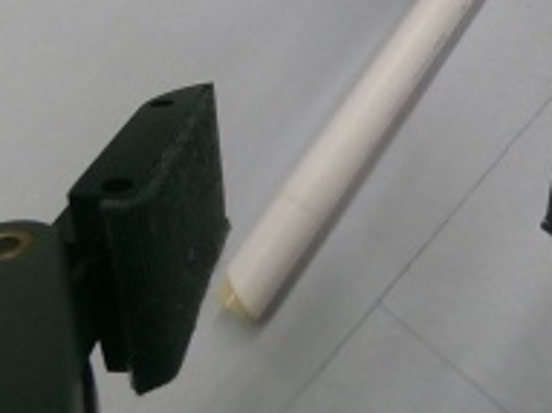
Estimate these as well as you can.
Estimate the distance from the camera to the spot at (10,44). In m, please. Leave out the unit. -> 0.191
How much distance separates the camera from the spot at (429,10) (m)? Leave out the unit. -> 0.159
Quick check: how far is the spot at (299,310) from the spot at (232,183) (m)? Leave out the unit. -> 0.037
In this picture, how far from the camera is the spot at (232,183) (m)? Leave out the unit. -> 0.164
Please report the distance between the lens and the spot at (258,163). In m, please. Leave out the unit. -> 0.165
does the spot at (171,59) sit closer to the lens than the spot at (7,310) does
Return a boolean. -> false
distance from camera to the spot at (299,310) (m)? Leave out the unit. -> 0.150
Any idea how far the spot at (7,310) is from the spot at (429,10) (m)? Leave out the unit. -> 0.128
